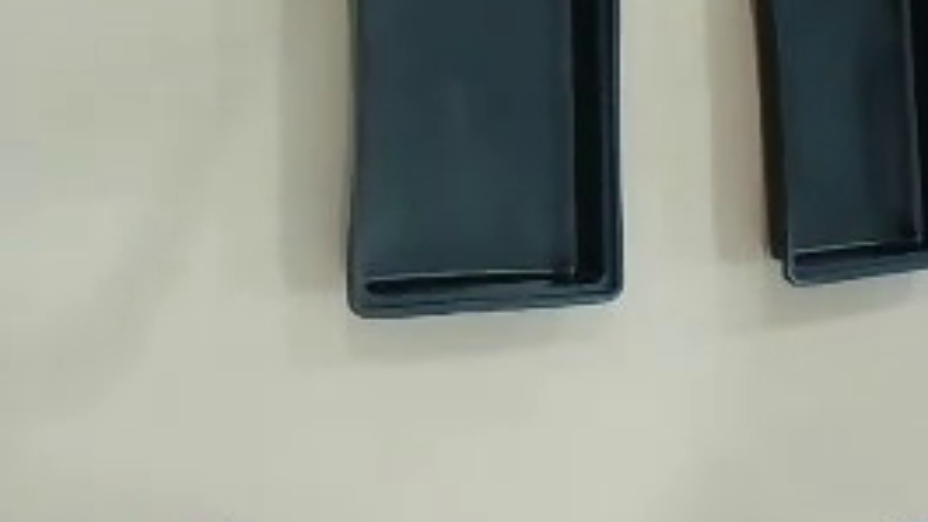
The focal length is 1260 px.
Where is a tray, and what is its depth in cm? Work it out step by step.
Pixel: (485, 8)
Edge pixels: (355, 106), (618, 106)
Apparent span = 618 - 355 = 263 px
True span ≈ 12.7 cm
Depth = focal length * true span / apparent span = 1260 * 12.7 / 263 = 60.8 cm
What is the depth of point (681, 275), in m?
0.665
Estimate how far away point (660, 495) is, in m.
0.657
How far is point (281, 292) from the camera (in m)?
0.561
